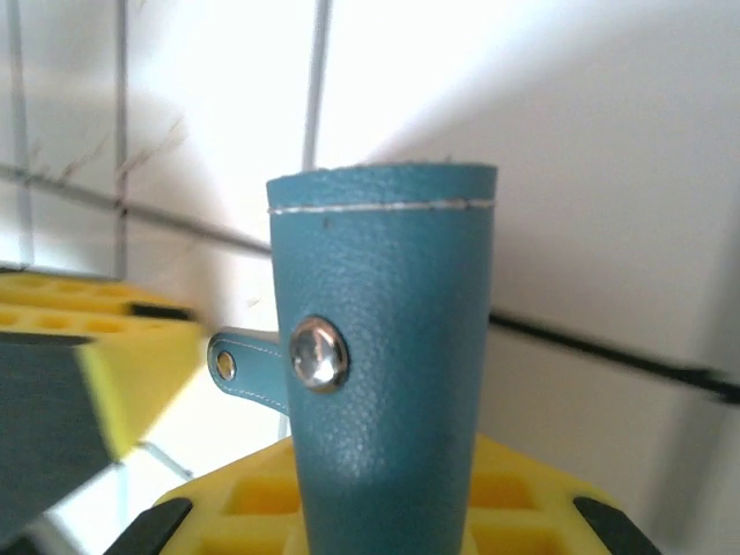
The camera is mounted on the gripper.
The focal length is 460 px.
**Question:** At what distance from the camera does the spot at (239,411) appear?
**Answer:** ~6.2 in

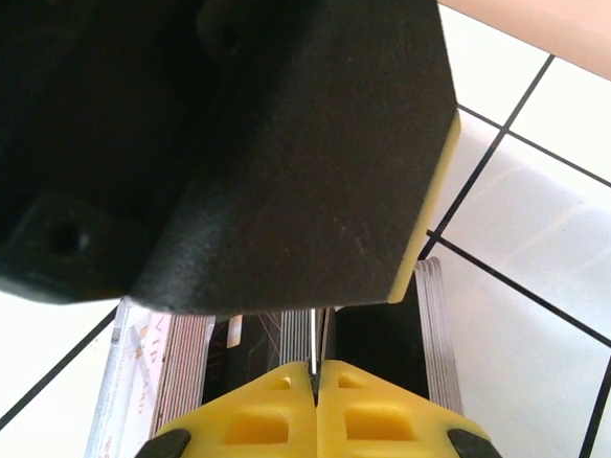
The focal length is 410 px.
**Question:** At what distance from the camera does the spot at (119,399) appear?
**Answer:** ~5.1 in

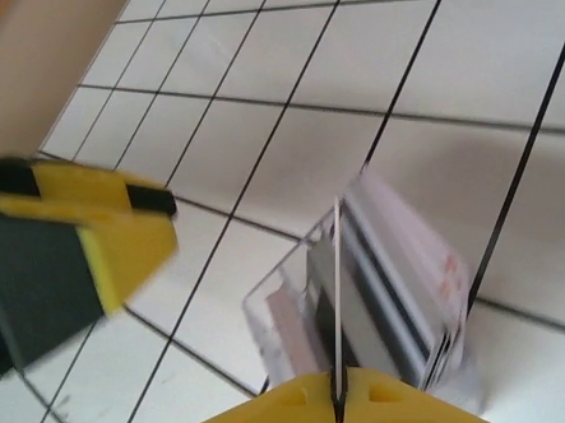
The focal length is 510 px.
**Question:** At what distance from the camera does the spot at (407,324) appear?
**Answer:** ~7.6 in

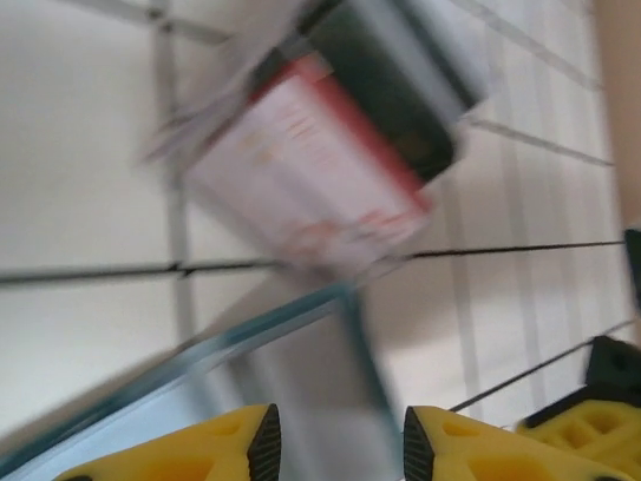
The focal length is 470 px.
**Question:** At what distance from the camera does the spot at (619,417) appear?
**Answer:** ~5.9 in

